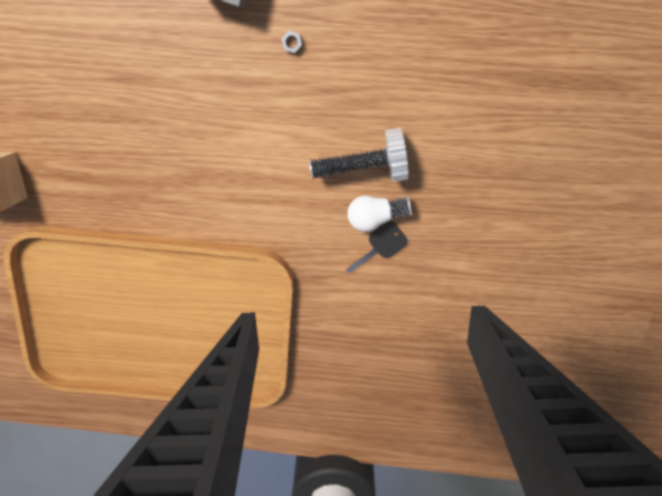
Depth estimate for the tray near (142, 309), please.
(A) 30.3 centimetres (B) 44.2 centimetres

(B) 44.2 centimetres

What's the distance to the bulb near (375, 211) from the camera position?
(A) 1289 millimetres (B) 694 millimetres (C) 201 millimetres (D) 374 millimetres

(D) 374 millimetres

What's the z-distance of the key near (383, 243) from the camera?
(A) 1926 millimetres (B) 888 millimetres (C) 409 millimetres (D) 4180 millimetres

(C) 409 millimetres

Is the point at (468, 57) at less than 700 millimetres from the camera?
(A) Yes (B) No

(A) Yes

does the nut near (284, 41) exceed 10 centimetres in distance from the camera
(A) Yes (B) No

(A) Yes

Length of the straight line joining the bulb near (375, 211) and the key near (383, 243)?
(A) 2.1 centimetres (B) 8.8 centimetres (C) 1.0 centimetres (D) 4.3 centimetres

(D) 4.3 centimetres

